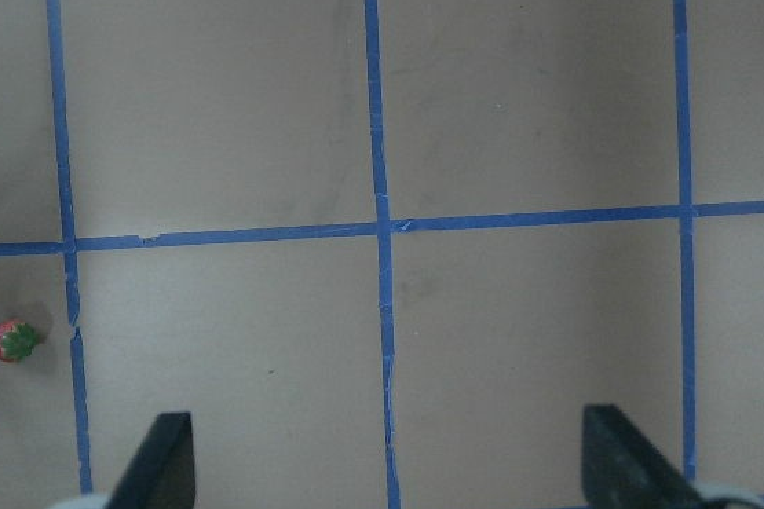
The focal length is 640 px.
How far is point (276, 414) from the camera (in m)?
0.501
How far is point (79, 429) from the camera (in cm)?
50.0
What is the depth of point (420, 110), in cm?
48.7
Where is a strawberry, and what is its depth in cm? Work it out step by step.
Position in the image: (13, 339)
Edge pixels: (3, 360), (22, 321)
Apparent size = √((22 − 3)² + (360 − 321)²) = 43 px
True size ≈ 3.0 cm
Distance from the camera = focal length × true size / apparent size = 640 × 3.0 / 43 = 44.7 cm
